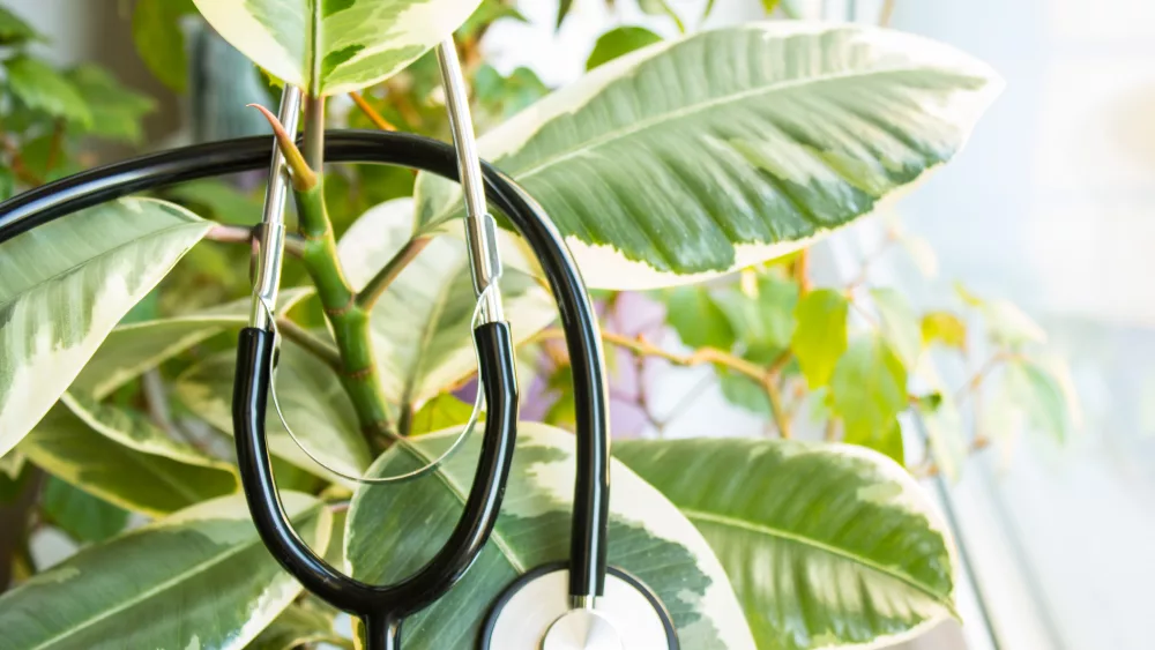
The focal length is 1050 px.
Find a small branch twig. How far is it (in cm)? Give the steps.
Location: (699, 360)
Opposite edges: (539, 333), (777, 390)
Apparent size = sqrt((777 - 539)^2 + (390 - 333)^2) = 245 px
Real size ≈ 9.7 cm
Distance = focal length * real size / apparent size = 1050 * 9.7 / 245 = 41.6 cm
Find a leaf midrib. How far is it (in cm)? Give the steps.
Location: (668, 117)
Opposite edges: (432, 221), (924, 68)
Apparent size = sqrt((924 - 432)^2 + (221 - 68)^2) = 515 px
Real size ≈ 13.4 cm
Distance = focal length * real size / apparent size = 1050 * 13.4 / 515 = 27.3 cm
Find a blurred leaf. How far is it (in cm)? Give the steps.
Location: (119, 467)
Opposite edges: (24, 439), (235, 490)
Apparent size = sqrt((235 - 24)^2 + (490 - 439)^2) = 217 px
Real size ≈ 6.9 cm
Distance = focal length * real size / apparent size = 1050 * 6.9 / 217 = 33.4 cm
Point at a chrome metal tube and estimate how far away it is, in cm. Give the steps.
Location: (471, 184)
Opposite edges: (448, 38), (494, 320)
Apparent size = sqrt((494 - 448)^2 + (320 - 38)^2) = 286 px
Real size ≈ 6.2 cm
Distance = focal length * real size / apparent size = 1050 * 6.2 / 286 = 22.8 cm
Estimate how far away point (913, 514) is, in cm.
25.8
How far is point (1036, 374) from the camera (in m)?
0.415
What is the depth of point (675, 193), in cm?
25.9
